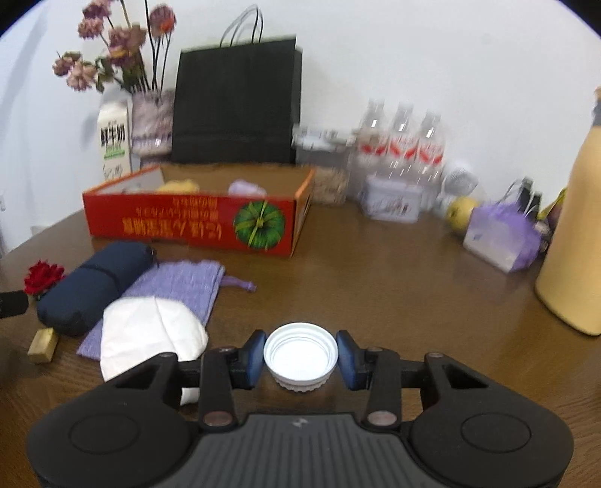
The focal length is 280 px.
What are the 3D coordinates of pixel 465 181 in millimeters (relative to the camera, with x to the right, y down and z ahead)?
(344, -188, 489)

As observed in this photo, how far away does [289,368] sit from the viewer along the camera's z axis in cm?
12.4

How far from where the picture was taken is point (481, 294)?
28.1 centimetres

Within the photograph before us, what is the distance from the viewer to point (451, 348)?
0.672 ft

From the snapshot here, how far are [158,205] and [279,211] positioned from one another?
156mm

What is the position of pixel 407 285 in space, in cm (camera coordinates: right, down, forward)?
(11.6, 1.6, 29.1)

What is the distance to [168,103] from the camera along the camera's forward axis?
467 mm

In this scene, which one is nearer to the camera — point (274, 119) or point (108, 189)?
point (108, 189)

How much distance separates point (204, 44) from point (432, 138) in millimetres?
575

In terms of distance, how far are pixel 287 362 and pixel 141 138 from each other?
594 mm

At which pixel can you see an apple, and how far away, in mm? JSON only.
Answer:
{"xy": [460, 211], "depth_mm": 423}

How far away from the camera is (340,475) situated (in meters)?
0.040

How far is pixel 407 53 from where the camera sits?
43.5 cm

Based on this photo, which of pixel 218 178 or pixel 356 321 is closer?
pixel 356 321

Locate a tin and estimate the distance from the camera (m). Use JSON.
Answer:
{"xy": [393, 200], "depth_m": 0.472}

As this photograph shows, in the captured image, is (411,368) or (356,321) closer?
(411,368)

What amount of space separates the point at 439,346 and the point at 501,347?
70 millimetres

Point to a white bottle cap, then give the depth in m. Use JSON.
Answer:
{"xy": [299, 353], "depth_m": 0.131}

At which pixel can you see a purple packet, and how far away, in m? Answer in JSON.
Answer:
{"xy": [499, 236], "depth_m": 0.339}

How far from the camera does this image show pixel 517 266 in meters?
0.331

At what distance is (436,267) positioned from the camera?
33.4cm

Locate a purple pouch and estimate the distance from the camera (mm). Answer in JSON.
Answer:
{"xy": [180, 285], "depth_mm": 247}

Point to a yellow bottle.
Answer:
(574,240)
